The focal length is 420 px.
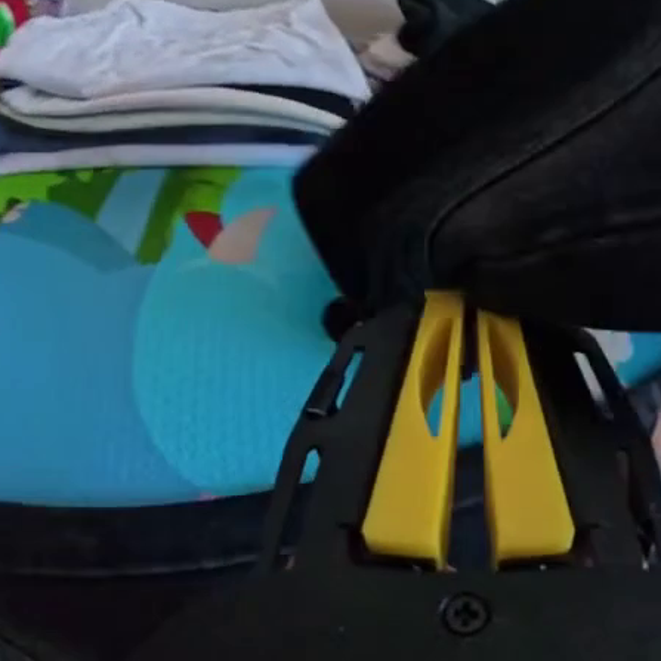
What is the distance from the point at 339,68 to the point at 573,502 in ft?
1.39

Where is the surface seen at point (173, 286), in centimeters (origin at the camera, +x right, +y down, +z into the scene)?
(-11.2, -2.8, 29.4)

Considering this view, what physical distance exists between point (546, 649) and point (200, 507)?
0.638 feet

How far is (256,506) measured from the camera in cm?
20.9

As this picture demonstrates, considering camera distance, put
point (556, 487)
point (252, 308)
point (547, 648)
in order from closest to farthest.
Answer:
point (547, 648), point (556, 487), point (252, 308)

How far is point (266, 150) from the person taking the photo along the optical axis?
1.266 ft

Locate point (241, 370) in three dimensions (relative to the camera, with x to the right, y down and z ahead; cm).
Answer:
(-5.5, 2.4, 26.0)

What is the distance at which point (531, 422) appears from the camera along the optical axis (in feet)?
0.24

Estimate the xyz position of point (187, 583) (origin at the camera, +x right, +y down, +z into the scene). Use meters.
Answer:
(-0.074, 0.114, 0.177)

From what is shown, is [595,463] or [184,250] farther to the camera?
[184,250]

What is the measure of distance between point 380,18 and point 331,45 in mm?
325

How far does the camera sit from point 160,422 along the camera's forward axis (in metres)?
0.23

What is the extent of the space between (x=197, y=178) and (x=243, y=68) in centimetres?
10.6

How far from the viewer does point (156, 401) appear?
0.786 ft

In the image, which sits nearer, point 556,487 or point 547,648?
point 547,648

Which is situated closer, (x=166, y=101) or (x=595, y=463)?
(x=595, y=463)

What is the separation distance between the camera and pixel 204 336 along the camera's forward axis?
0.891 ft

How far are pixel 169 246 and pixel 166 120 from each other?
119mm

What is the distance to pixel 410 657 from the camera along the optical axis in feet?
0.15

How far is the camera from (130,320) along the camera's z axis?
27.1 centimetres

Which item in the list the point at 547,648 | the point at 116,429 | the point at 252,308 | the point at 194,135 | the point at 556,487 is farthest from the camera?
the point at 194,135

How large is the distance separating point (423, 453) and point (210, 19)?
0.62 metres

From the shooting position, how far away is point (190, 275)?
0.30 meters
